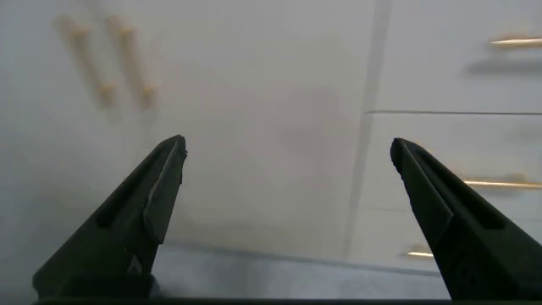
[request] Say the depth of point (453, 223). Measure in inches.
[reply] 3.2 inches
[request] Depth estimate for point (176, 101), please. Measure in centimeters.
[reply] 48.6 centimeters
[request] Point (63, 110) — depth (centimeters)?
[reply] 54.4 centimeters
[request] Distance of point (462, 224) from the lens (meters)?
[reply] 0.077 meters
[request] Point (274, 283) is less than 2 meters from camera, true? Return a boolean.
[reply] true
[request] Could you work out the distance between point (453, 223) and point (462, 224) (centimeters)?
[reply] 0.5 centimeters
